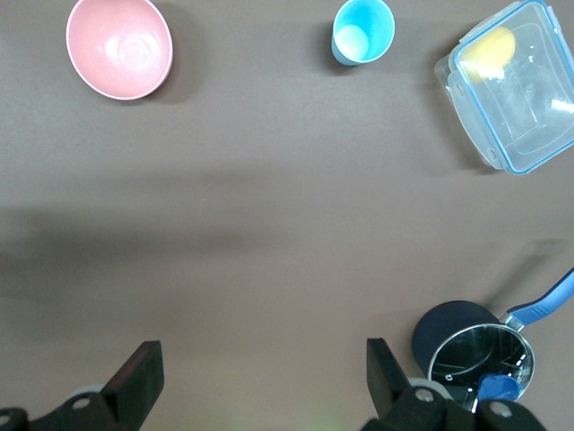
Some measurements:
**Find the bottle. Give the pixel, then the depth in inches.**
bottle not visible

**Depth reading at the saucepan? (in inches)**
23in

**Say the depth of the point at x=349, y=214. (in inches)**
22in

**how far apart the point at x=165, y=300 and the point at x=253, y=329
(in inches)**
6in

